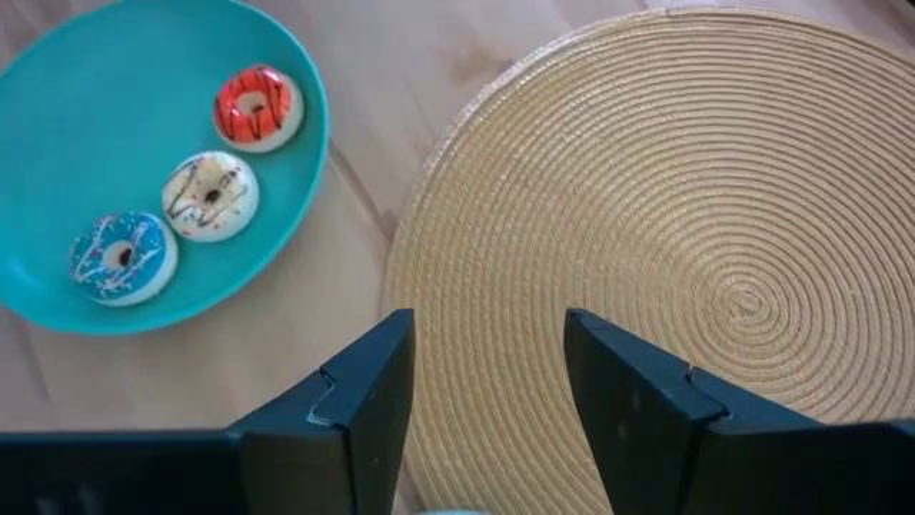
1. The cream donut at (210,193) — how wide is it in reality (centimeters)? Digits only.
4.8
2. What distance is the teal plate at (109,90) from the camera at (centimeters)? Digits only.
27.3
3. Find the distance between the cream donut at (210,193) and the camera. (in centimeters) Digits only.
23.6
